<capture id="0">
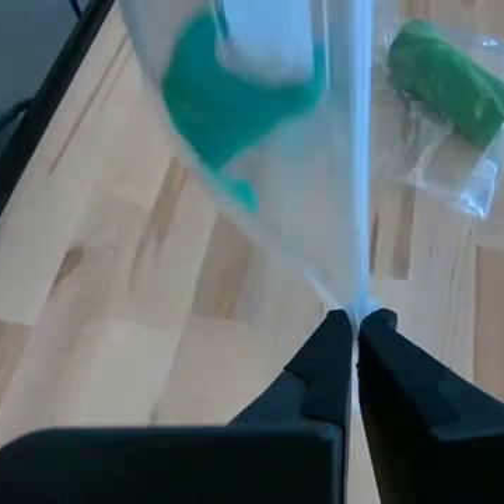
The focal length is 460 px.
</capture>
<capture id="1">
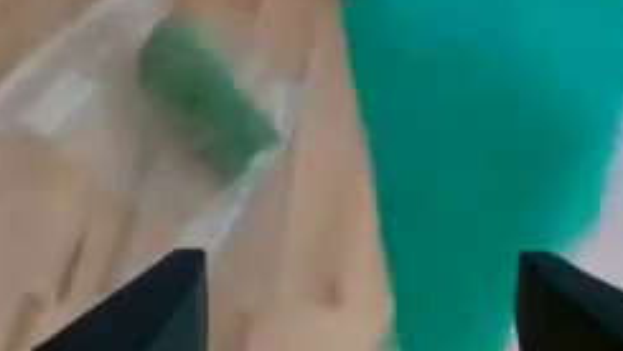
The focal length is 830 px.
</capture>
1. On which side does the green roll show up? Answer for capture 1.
left
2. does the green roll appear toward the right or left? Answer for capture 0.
right
